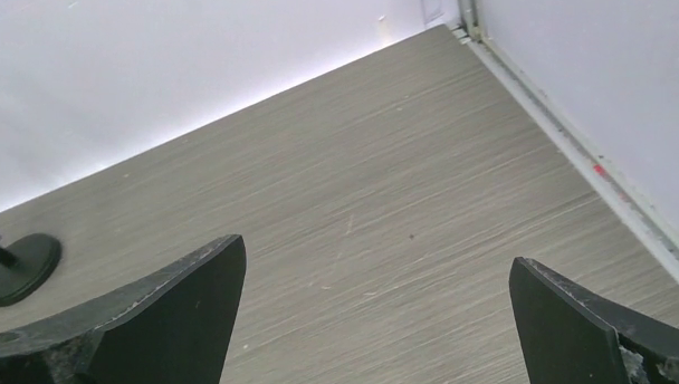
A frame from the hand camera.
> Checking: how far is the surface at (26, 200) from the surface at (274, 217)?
approx. 49.6 centimetres
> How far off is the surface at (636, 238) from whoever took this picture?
approx. 40.4 centimetres
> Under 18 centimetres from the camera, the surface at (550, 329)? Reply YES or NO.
YES
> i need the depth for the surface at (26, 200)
approx. 82.3 centimetres
